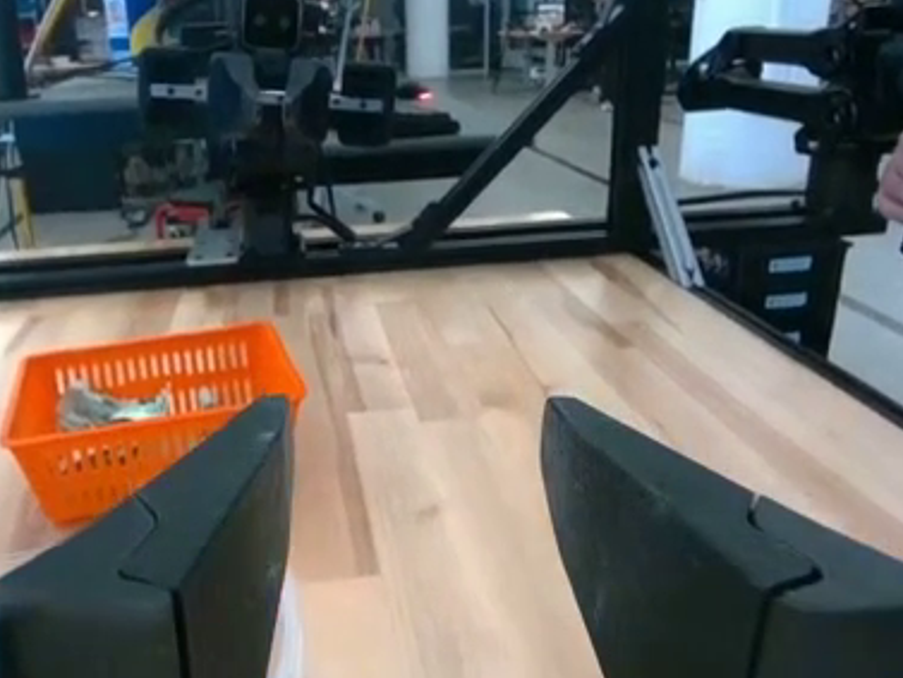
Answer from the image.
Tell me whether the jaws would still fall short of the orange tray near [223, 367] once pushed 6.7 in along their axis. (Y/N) Y.
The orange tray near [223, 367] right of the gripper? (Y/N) N.
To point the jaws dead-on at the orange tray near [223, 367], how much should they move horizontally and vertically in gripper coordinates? 3.5 in left, then 6.0 in down.
